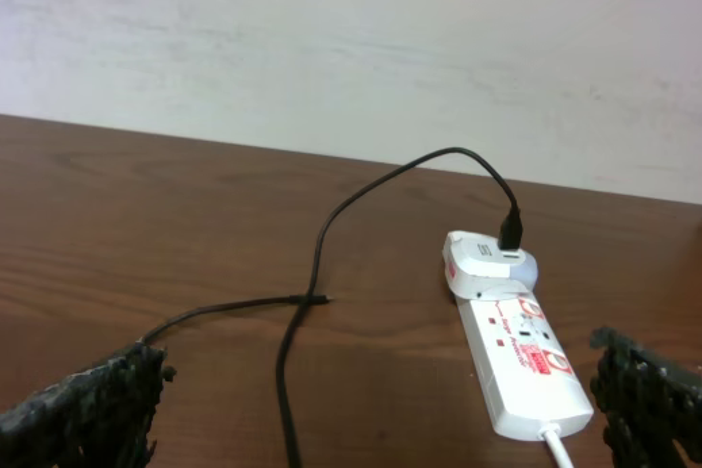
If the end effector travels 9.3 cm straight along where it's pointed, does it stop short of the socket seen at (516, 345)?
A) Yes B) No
A
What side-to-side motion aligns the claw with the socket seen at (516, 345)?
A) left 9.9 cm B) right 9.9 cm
B
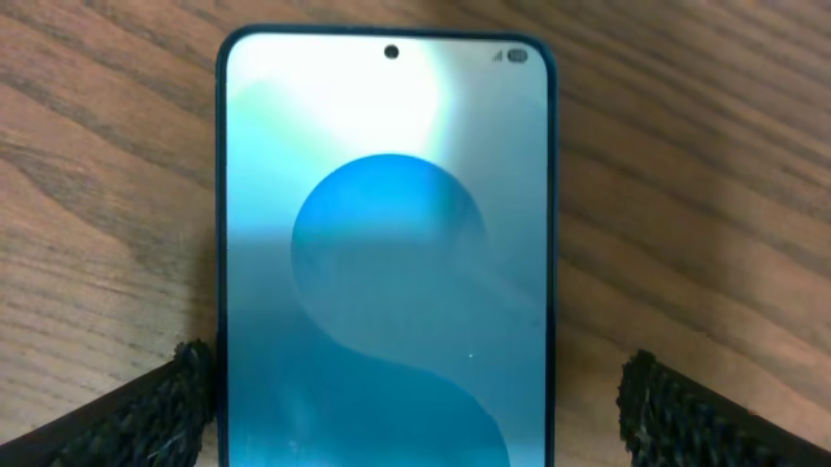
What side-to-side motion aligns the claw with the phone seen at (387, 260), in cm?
left 0.6 cm
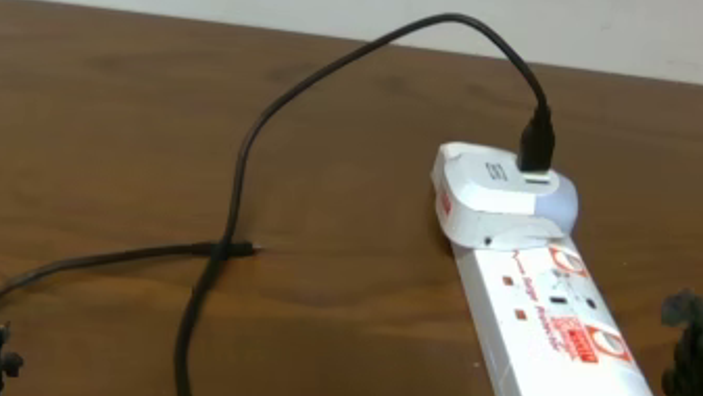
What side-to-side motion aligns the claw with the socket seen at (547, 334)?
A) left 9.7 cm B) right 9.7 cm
B
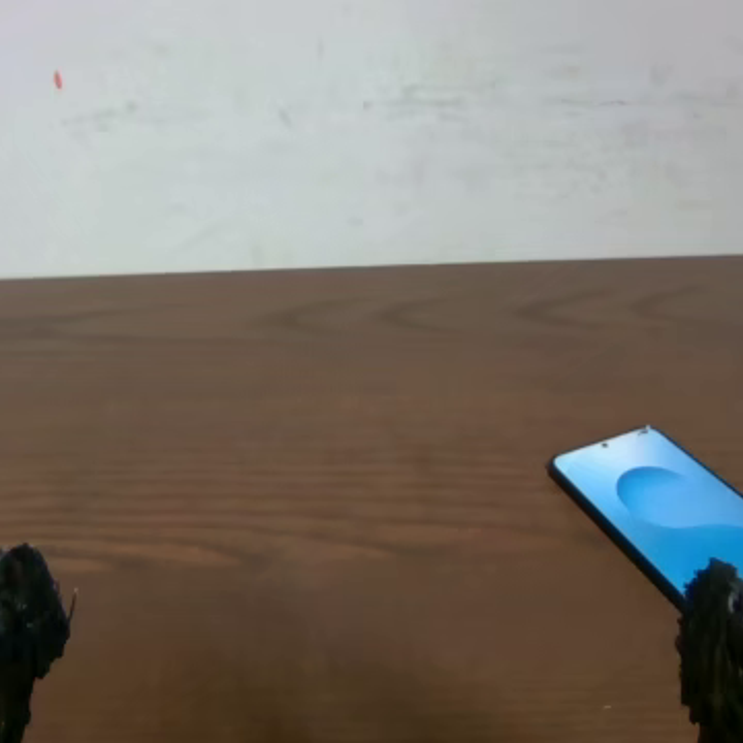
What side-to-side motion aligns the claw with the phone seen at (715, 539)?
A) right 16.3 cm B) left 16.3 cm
A
